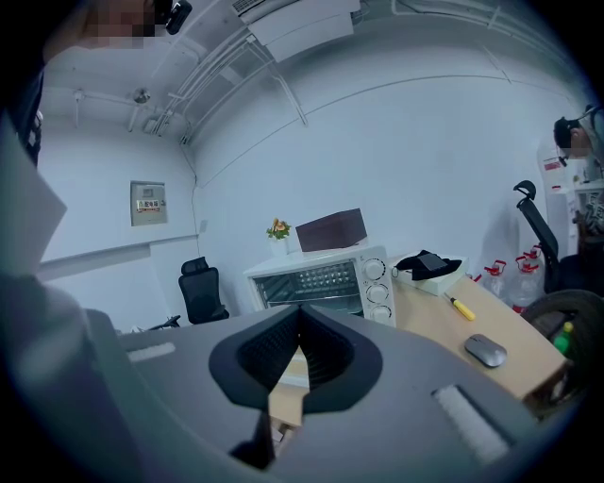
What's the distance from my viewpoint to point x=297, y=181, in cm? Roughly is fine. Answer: 118
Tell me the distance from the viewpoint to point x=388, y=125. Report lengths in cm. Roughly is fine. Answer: 85
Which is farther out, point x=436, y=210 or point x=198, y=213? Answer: point x=198, y=213
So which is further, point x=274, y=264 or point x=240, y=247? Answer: point x=240, y=247
